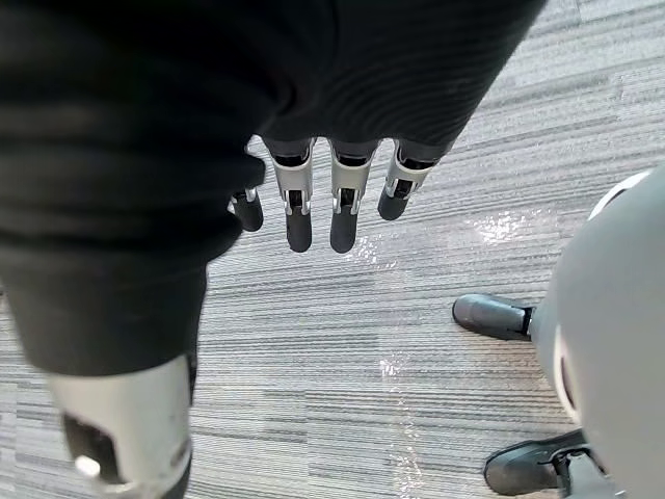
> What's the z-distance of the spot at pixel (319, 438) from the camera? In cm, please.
Around 61 cm
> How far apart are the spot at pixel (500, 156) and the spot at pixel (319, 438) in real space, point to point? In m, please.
Around 0.61 m
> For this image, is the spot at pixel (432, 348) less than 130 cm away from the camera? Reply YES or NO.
YES
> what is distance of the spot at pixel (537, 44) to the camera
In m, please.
Around 0.54 m
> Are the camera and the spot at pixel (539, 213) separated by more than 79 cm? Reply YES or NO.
NO
